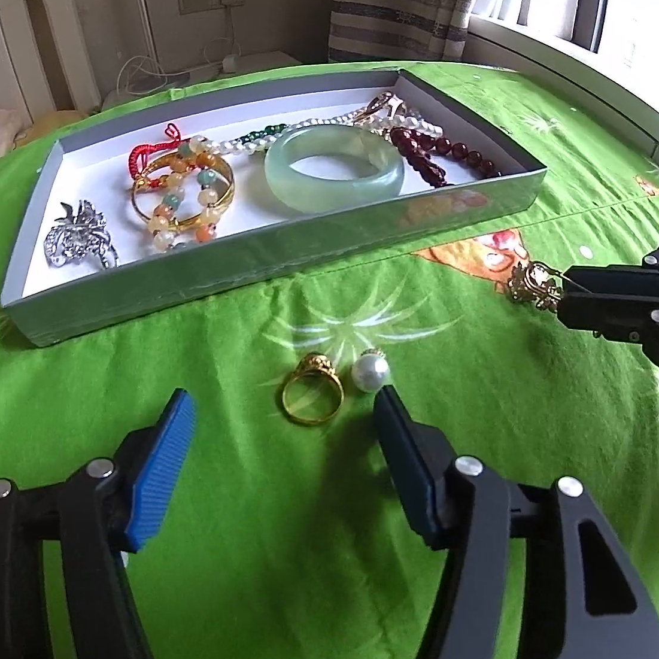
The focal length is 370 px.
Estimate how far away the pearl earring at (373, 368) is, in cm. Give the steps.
Real size ~ 1.4 cm
Endpoints: (353, 384), (386, 359)
Apparent size = sqrt((386 - 353)**2 + (384 - 359)**2) = 41 px
Depth = focal length * real size / apparent size = 370 * 1.4 / 41 = 12.6 cm
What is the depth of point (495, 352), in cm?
13.6
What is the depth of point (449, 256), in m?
0.17
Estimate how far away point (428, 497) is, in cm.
6.8
